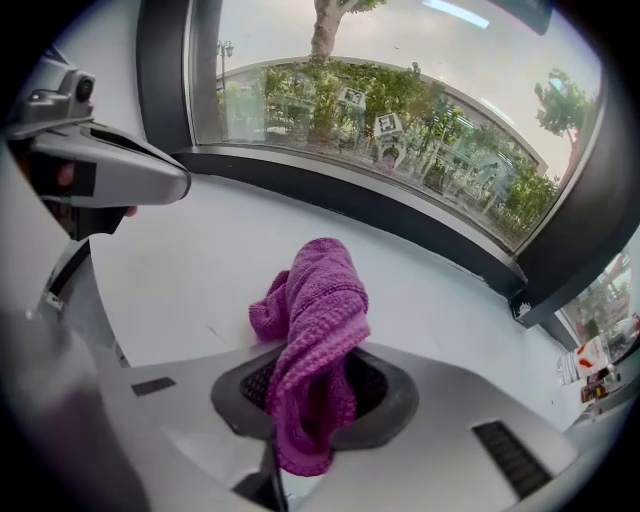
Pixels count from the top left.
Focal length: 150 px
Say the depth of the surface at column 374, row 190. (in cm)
approximately 18.1 cm

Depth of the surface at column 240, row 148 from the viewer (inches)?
approximately 10.0 in

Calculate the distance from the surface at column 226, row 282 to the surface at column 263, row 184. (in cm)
approximately 18.5 cm

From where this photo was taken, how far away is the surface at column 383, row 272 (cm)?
approximately 16.8 cm

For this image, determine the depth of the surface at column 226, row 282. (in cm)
approximately 13.8 cm

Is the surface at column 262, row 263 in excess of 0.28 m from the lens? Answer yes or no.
no

